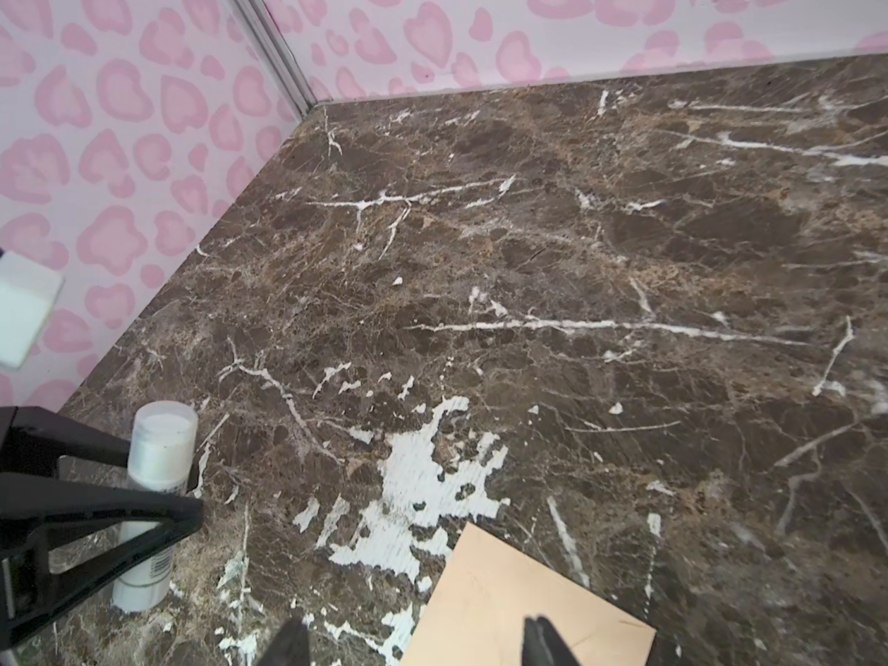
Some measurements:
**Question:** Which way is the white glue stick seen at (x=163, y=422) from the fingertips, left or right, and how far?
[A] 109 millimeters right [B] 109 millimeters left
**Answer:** B

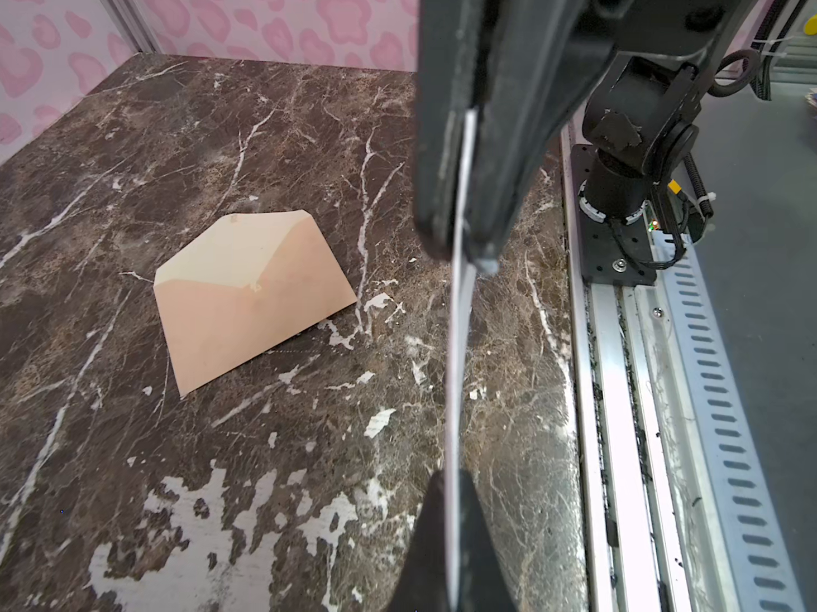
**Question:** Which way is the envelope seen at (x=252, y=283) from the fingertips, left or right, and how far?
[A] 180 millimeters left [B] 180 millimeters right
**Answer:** A

